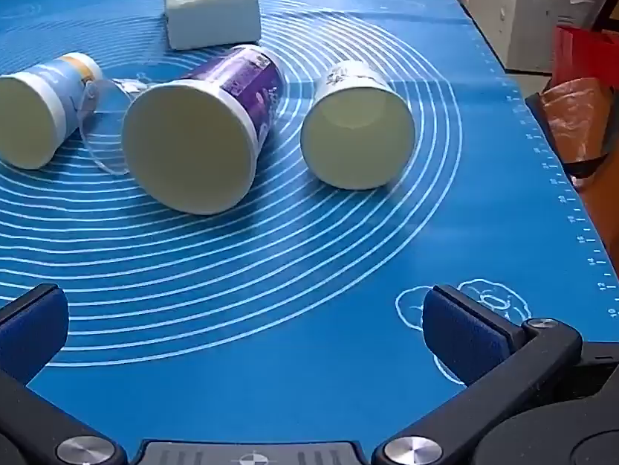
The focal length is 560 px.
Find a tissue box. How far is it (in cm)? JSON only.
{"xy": [203, 20], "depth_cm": 52.5}
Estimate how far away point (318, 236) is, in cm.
31.3
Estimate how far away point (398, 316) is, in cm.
26.2
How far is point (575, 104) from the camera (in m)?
0.714
